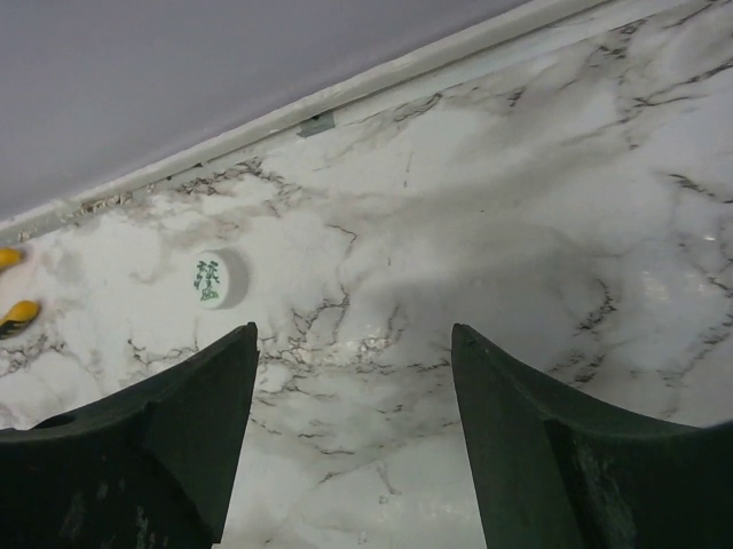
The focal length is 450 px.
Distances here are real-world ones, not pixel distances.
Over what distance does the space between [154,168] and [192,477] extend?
0.675 ft

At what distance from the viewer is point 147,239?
0.827 ft

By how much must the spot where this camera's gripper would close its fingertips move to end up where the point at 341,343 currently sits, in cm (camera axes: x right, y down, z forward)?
(-0.7, 1.0, 5.1)

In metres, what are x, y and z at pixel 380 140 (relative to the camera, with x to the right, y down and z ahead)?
(0.005, -0.058, 0.189)

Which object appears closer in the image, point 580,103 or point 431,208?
point 580,103

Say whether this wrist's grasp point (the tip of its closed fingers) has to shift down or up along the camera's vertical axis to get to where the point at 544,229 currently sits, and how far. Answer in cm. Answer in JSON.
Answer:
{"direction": "up", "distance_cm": 3.7}

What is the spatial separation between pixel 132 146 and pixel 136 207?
0.034 metres

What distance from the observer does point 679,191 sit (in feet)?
0.475

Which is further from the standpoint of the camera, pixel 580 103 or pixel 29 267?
pixel 29 267

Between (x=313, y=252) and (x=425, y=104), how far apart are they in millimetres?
80

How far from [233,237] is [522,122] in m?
0.144

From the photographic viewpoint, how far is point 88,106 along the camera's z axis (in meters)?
0.200

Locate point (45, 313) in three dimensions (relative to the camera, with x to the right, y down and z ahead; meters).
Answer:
(-0.217, 0.024, 0.296)

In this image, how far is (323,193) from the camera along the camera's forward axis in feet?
0.662

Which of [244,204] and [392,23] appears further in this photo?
[244,204]

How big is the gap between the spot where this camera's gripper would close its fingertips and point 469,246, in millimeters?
60

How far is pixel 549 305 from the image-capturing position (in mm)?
163

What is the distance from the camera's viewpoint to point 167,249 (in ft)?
0.804

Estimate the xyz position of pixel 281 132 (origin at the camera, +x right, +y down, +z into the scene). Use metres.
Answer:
(-0.043, -0.070, 0.215)

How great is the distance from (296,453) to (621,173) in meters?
0.180

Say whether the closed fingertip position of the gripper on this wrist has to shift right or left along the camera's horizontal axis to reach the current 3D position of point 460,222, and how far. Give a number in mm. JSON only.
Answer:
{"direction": "right", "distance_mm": 41}

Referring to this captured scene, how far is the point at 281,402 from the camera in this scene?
0.706 ft

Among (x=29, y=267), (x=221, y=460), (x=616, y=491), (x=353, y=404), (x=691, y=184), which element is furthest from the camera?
(x=29, y=267)

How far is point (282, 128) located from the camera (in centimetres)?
21.5

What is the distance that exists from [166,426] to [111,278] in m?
0.218

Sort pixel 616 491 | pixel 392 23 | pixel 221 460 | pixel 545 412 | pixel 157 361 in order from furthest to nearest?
pixel 157 361 > pixel 392 23 > pixel 221 460 > pixel 545 412 > pixel 616 491

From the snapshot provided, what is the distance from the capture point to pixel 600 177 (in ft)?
0.507
